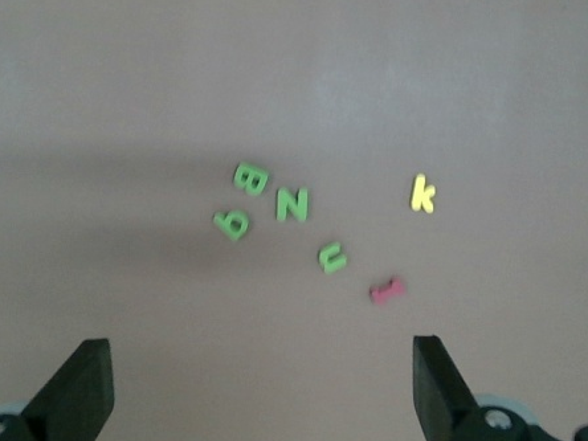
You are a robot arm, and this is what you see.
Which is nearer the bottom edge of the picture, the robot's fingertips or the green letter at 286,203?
The robot's fingertips.
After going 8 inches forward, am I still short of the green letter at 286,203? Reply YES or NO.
YES.
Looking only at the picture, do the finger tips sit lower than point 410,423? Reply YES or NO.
NO.
